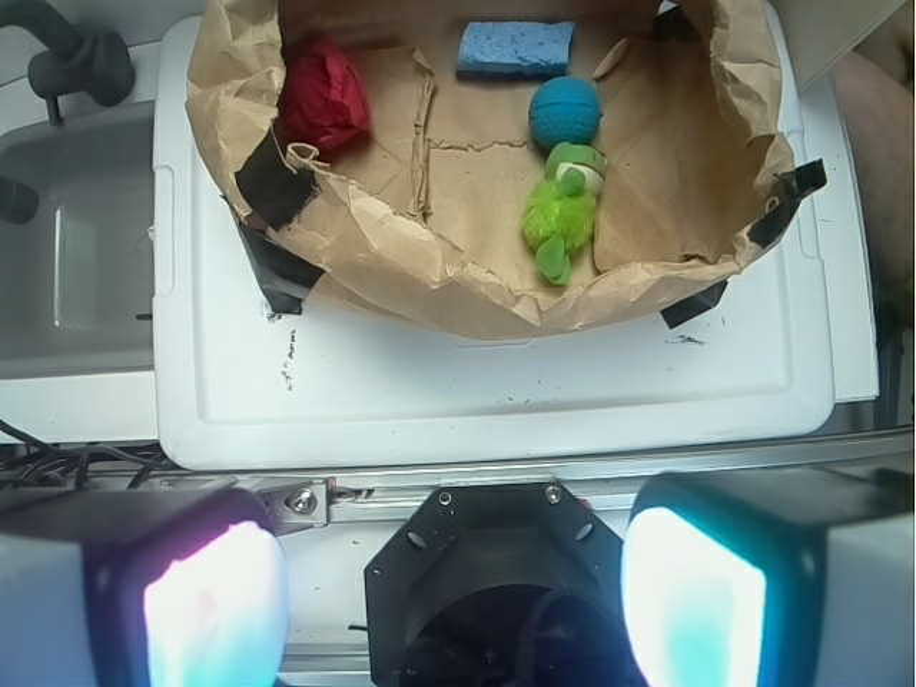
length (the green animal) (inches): 2.8
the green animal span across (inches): 1.4
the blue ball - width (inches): 1.6
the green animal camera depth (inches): 9.8
